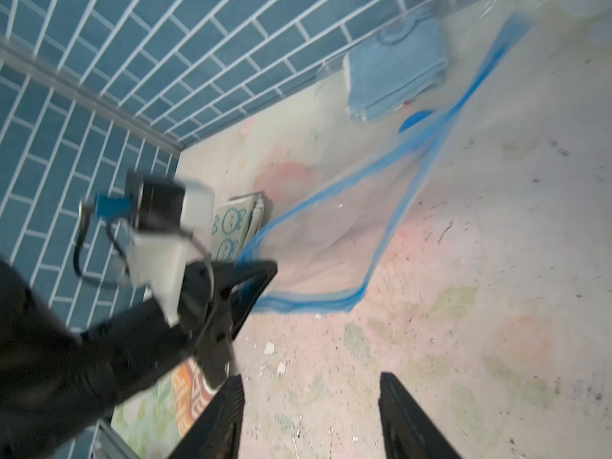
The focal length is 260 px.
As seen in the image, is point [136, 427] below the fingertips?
yes
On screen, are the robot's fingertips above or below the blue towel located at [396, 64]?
below
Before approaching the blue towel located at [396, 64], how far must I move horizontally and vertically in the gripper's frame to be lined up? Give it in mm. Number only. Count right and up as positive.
(128, 130)
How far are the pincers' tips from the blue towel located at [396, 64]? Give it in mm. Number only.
413
